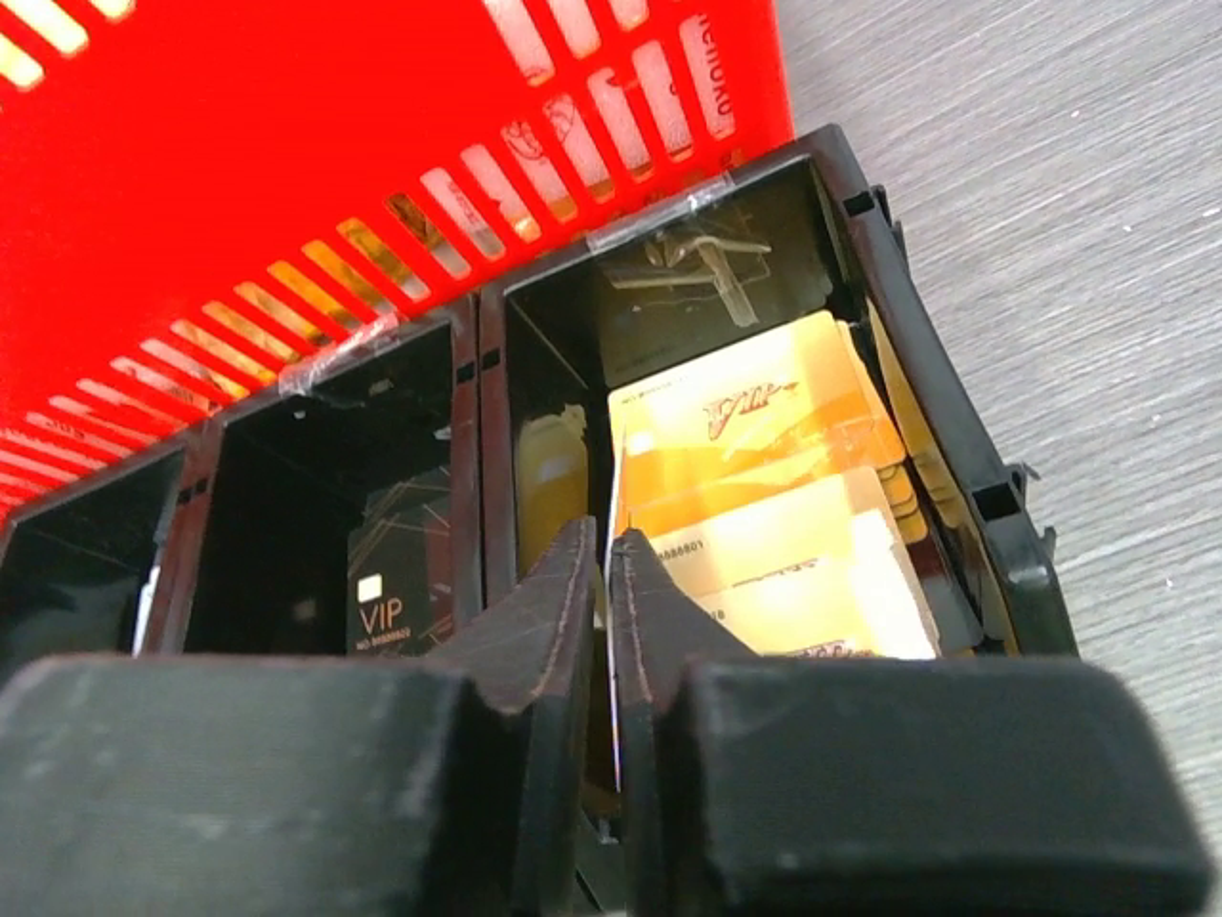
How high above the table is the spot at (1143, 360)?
approximately 0 millimeters
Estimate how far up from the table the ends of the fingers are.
approximately 100 millimeters
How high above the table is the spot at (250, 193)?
approximately 135 millimeters
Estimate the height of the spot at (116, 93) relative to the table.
approximately 174 millimeters
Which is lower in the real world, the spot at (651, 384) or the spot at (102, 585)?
the spot at (651, 384)
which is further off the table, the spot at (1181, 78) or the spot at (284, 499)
the spot at (284, 499)
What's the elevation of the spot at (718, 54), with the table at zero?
approximately 95 millimeters
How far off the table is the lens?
approximately 224 millimeters
